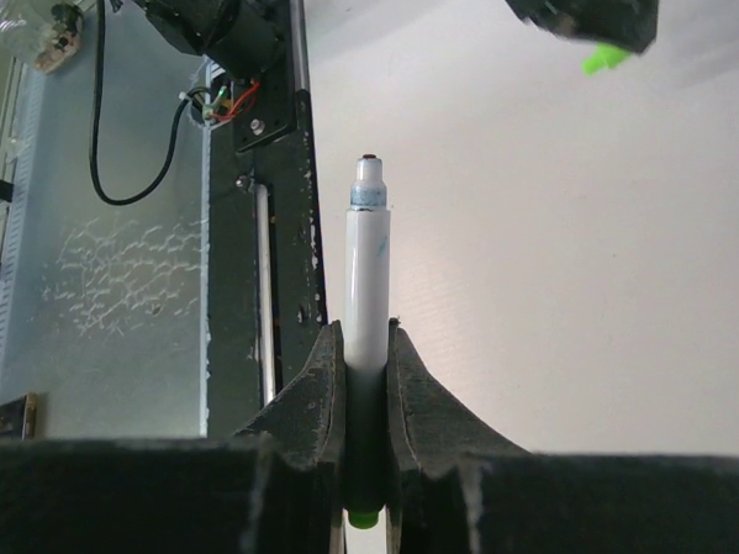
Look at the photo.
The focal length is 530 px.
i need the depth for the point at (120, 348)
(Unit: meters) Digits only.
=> 0.524
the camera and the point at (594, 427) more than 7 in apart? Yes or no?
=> Yes
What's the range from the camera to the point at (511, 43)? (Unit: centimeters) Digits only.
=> 39.4
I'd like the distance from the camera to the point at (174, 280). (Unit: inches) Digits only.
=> 20.1
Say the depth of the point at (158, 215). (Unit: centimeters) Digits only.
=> 55.2
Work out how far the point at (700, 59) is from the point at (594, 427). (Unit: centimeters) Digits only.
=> 23.2
